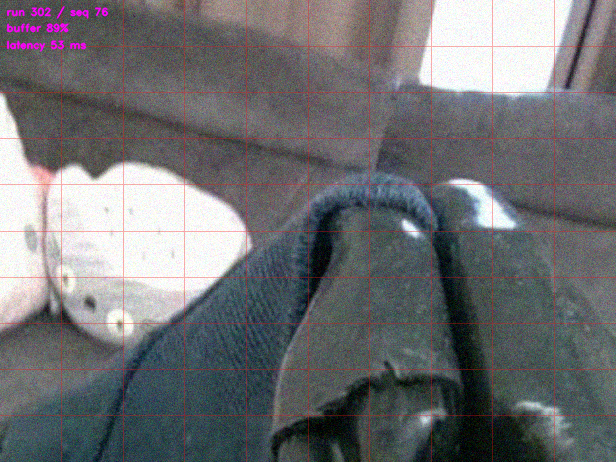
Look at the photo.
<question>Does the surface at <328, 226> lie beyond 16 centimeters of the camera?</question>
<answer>no</answer>
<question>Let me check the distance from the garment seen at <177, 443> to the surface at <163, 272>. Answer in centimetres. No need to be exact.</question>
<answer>Taking depth into account, the garment seen at <177, 443> and the surface at <163, 272> are 82 centimeters apart.</answer>
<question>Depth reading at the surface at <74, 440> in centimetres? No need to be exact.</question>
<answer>In camera coordinates, the surface at <74, 440> has a depth of 13 centimeters.</answer>
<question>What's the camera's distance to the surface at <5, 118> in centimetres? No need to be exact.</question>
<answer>In camera coordinates, the surface at <5, 118> has a depth of 99 centimeters.</answer>
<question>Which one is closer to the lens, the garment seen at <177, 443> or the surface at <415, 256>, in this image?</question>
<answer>Weighing the garment seen at <177, 443> against the surface at <415, 256> for camera distance, the nearer is the surface at <415, 256>.</answer>
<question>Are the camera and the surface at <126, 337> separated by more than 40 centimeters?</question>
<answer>yes</answer>
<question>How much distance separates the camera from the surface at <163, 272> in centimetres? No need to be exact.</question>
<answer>Along the camera's viewing axis, the surface at <163, 272> is 90 centimeters out.</answer>
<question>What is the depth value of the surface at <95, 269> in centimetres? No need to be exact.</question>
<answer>The distance between the lens and the surface at <95, 269> is 90 centimeters.</answer>
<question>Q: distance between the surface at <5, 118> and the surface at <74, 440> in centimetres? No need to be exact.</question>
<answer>The estimated distance from the surface at <74, 440> to the surface at <5, 118> is 97 centimeters.</answer>
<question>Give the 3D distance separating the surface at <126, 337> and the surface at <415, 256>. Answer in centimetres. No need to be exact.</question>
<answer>The 3D distance between the surface at <126, 337> and the surface at <415, 256> comes to 88 centimeters.</answer>
